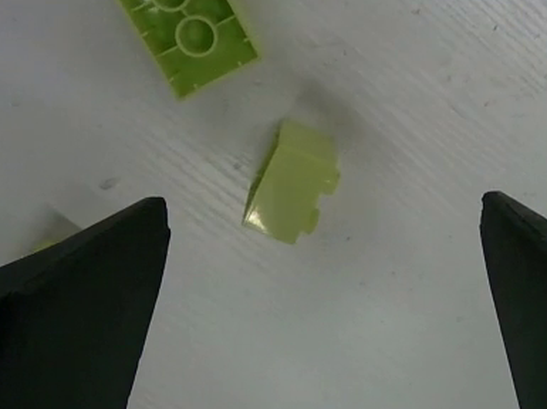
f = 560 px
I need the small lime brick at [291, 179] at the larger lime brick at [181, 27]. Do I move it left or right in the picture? Left
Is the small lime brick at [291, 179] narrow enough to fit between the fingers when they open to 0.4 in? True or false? False
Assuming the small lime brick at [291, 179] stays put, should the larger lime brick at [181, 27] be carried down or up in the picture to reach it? Down
